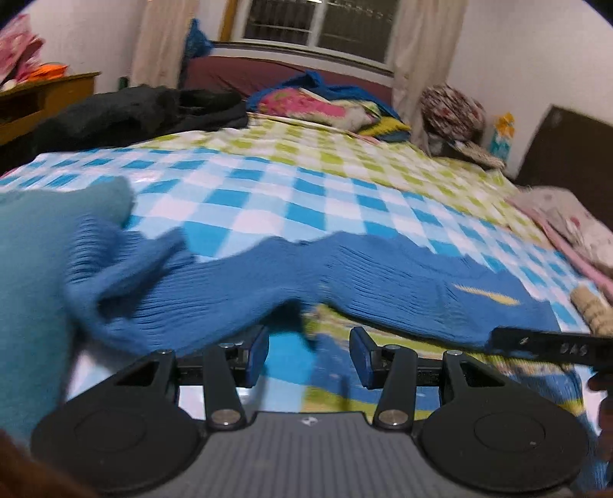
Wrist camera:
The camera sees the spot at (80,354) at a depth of 14.7 centimeters.
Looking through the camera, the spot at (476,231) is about 53.9 centimeters away.
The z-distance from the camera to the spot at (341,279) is 25.4 centimeters.
